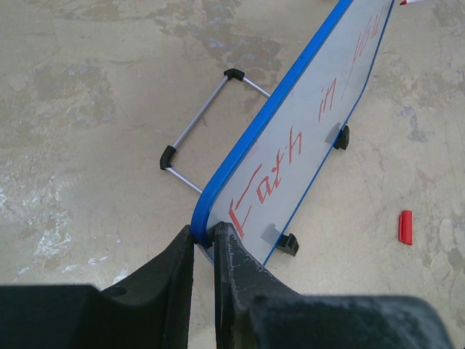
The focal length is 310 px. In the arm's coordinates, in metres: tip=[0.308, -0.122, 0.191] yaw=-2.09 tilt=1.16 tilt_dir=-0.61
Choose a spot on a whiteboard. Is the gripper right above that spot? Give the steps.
Whiteboard: at (256, 188)
Spot straight below the gripper: (179, 254)
Offset right in the image ≈ 0.026 m
Offset up in the image ≈ 0.023 m
Image right, in the arm's axes = (cos(yaw), sin(yaw)) = (cos(-2.09), sin(-2.09)) = (-0.496, -0.868)
Image up, in the arm's axes = (-sin(yaw), cos(yaw)) = (0.868, -0.496)
Move = offset right * image right + offset up * image up = 0.026 * (-0.496, -0.868) + 0.023 * (0.868, -0.496) = (0.007, -0.034) m
Goal = tip + move = (0.308, -0.122) + (0.007, -0.034) = (0.315, -0.156) m
Distance to move = sqrt(0.007^2 + (-0.034)^2) = 0.035 m
Lined up (within 0.02 m)? 0.035 >= 0.02, so no
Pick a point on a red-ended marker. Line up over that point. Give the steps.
Red-ended marker: at (406, 214)
Spot straight below the gripper: (179, 254)
Offset right in the image ≈ 0.275 m
Offset up in the image ≈ 0.052 m
Image right, in the arm's axes = (cos(yaw), sin(yaw)) = (cos(-2.09), sin(-2.09)) = (-0.496, -0.868)
Image up, in the arm's axes = (-sin(yaw), cos(yaw)) = (0.868, -0.496)
Move = offset right * image right + offset up * image up = 0.275 * (-0.496, -0.868) + 0.052 * (0.868, -0.496) = (-0.091, -0.264) m
Goal = tip + move = (0.308, -0.122) + (-0.091, -0.264) = (0.217, -0.386) m
Distance to move = sqrt((-0.091)^2 + (-0.264)^2) = 0.279 m
Lined up before moving (within 0.02 m)? 0.279 >= 0.02, so no
